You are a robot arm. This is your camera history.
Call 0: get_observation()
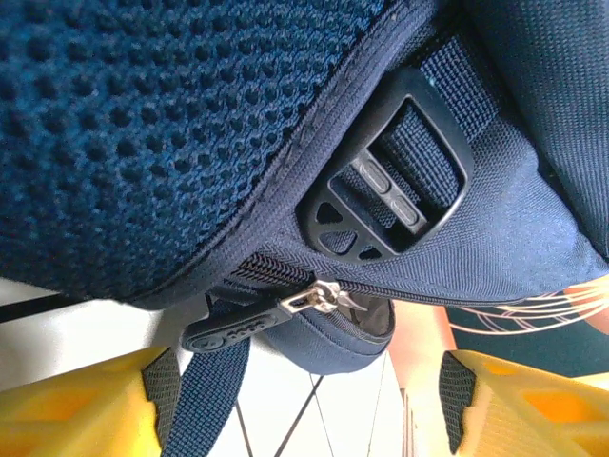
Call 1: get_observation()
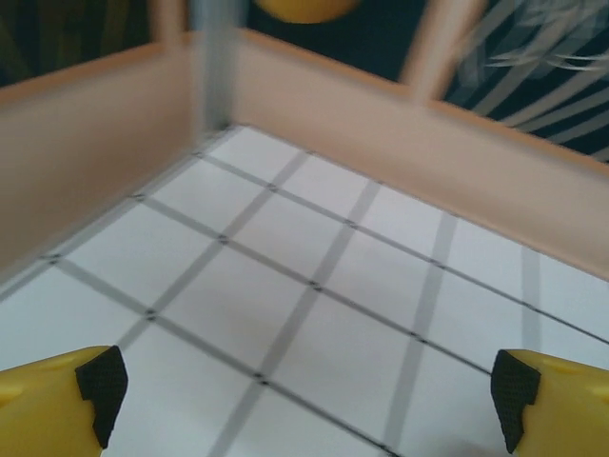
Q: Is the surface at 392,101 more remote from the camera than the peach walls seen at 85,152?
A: yes
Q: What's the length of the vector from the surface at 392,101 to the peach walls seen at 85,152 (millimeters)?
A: 332
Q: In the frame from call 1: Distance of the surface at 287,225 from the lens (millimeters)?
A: 396
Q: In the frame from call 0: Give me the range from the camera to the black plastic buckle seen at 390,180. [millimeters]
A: 80
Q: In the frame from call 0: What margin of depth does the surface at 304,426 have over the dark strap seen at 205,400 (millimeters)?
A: 106
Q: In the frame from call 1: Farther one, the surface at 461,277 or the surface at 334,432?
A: surface at 461,277
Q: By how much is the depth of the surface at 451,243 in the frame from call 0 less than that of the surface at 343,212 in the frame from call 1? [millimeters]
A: 328
